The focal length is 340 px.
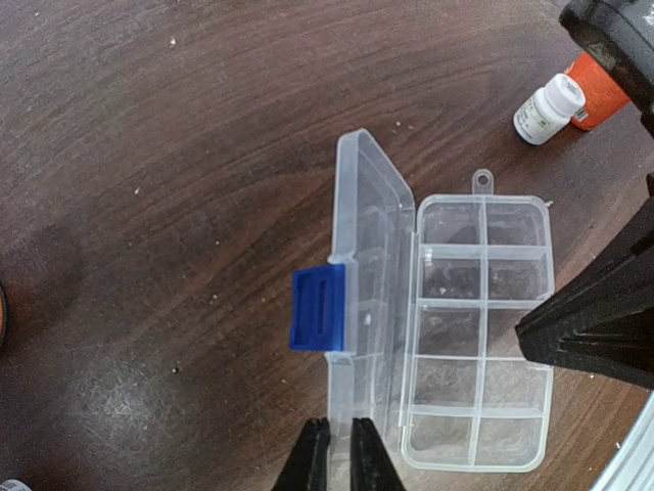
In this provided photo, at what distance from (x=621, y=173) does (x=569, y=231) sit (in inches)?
4.39

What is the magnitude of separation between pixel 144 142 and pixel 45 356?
0.418ft

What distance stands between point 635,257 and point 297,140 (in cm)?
16.4

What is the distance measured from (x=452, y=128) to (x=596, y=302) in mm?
143

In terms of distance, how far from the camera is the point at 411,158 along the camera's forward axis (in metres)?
0.186

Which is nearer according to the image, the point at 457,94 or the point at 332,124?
the point at 332,124

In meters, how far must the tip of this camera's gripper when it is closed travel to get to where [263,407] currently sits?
0.062

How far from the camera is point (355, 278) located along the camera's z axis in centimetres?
10.1

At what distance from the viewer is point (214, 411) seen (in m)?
0.139

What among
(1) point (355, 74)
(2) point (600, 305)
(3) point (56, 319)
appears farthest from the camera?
(1) point (355, 74)

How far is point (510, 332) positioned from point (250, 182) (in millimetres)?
156

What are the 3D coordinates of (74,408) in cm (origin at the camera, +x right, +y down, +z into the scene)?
(-13.0, 7.6, 12.5)

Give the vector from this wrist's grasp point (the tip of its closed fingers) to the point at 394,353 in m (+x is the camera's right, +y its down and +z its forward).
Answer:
(0.026, -0.009, 0.057)

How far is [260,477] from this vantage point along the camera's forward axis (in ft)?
0.439

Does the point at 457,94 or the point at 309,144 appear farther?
the point at 457,94

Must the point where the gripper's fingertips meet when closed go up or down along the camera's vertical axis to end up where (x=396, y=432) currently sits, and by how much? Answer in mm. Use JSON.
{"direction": "down", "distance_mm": 28}

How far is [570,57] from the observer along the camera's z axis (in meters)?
0.254

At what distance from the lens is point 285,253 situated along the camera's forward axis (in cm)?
16.2

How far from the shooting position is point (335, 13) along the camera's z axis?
0.686ft

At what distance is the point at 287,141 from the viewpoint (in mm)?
176

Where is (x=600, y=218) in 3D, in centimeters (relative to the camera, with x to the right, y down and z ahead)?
(19.7, -2.8, 20.4)

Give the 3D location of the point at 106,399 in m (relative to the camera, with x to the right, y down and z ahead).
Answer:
(-0.110, 0.069, 0.130)

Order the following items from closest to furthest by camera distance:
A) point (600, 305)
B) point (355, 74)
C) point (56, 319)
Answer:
point (600, 305) < point (56, 319) < point (355, 74)

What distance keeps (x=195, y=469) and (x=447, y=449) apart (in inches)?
4.55

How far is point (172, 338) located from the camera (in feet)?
0.471

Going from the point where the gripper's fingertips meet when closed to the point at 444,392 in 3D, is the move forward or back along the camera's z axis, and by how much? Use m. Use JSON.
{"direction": "forward", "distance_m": 0.052}

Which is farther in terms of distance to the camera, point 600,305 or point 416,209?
point 416,209
